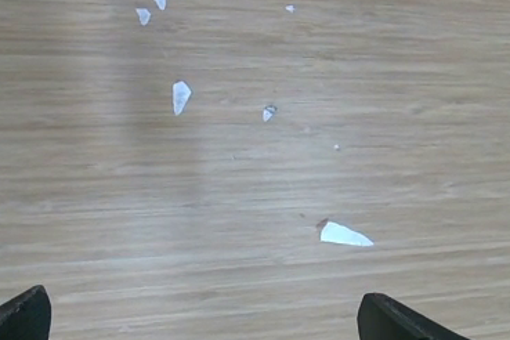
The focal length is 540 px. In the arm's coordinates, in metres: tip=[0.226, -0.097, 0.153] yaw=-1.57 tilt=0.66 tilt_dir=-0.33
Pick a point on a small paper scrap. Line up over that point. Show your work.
Small paper scrap: pixel (337, 234)
Spot straight below the gripper: (143, 201)
Error right in the picture: about 0.112 m
Error up in the picture: about -0.025 m
Picture right, in the arm's axes = (cos(yaw), sin(yaw)) = (cos(-1.57), sin(-1.57)) = (0.001, -1.000)
Picture up, in the arm's axes = (-sin(yaw), cos(yaw)) = (1.000, 0.001)
Move = error right * picture right + error up * picture up = 0.112 * (0.001, -1.000) + (-0.025) * (1.000, 0.001) = (-0.025, -0.112) m
New position = tip + move = (0.226, -0.097) + (-0.025, -0.112) = (0.201, -0.209) m
Length of the move = sqrt((-0.025)^2 + (-0.112)^2) = 0.115 m
Lined up before the move (within 0.02 m)? 0.115 >= 0.02, so no
